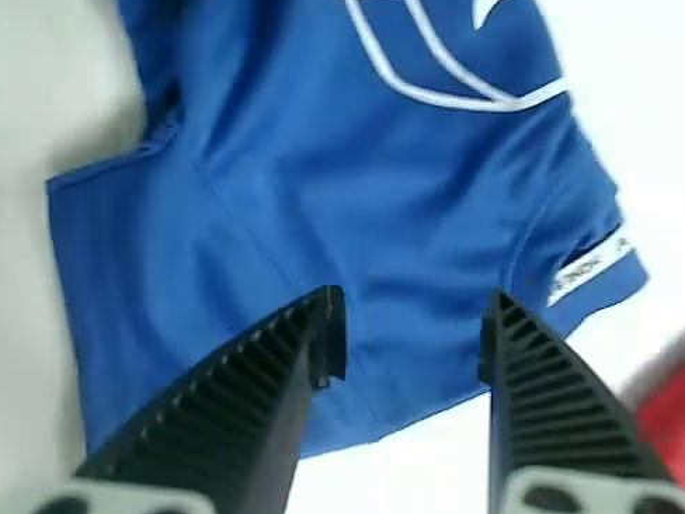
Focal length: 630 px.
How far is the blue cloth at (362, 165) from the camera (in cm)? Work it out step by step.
True size ≈ 18.4 cm
Edge pixels: (80, 169), (598, 162)
Size in pixels = √((598 - 80)² + (169 - 162)²) = 518 px
Distance = focal length × true size / size in pixels = 630 × 18.4 / 518 = 22.4 cm
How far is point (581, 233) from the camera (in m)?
0.241
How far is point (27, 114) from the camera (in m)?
0.203
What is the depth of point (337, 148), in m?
0.221
